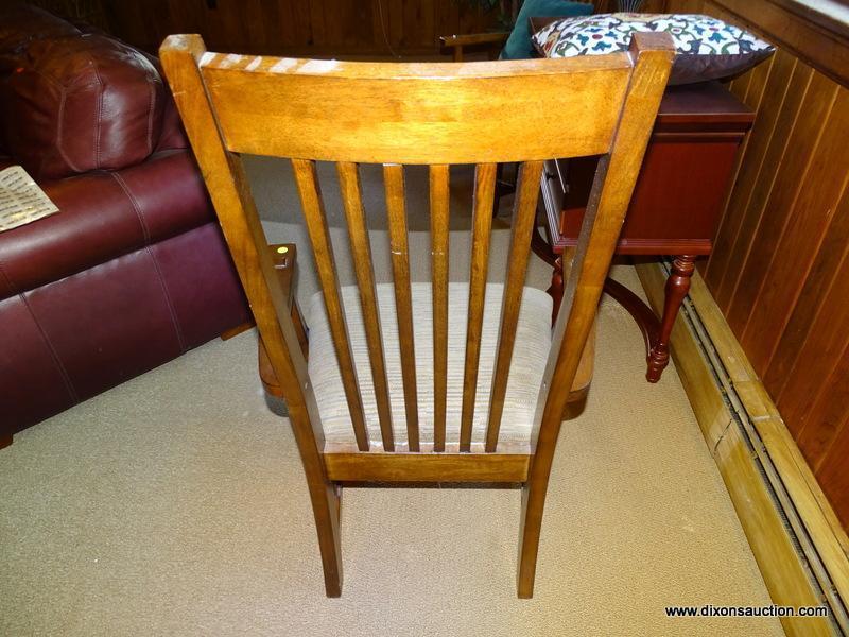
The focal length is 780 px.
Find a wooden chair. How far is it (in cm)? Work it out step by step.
Location: (432, 140)
Edge pixels: (406, 64), (521, 595)
Span in the image = √((521 − 406)² + (595 − 64)²) = 543 px
Real span ≈ 92.6 cm
Depth = focal length × real span ÷ span in the image = 780 × 92.6 ÷ 543 = 133.0 cm
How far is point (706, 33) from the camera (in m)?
2.234
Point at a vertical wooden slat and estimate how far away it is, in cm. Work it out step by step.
Location: (330, 291)
Edge pixels: (302, 159), (364, 450)
Span in the image = √((364 − 302)² + (450 − 159)²) = 298 px
Real span ≈ 55.5 cm
Depth = focal length × real span ÷ span in the image = 780 × 55.5 ÷ 298 = 145.3 cm
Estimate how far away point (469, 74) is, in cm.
119.8
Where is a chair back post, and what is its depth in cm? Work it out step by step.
Location: (590, 275)
Edge pixels: (518, 589), (654, 33)
Span in the image = √((654 − 518)² + (589 − 33)²) = 572 px
Real span ≈ 101.0 cm
Depth = focal length × real span ÷ span in the image = 780 × 101.0 ÷ 572 = 137.7 cm
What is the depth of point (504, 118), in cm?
124.2
